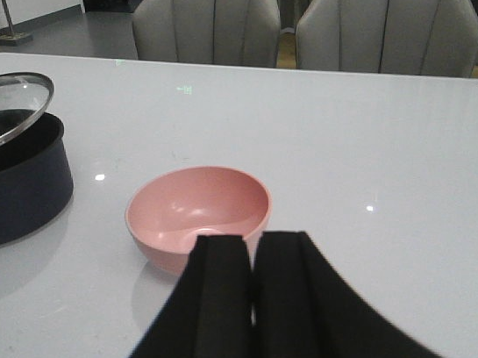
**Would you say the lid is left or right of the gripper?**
Left

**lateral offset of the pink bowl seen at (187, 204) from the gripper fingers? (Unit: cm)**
Left 6.2 cm

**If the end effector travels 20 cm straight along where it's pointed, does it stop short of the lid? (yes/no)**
Yes

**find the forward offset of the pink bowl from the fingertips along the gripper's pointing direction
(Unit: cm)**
Around 30.4 cm

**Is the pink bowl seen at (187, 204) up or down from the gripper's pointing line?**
Down

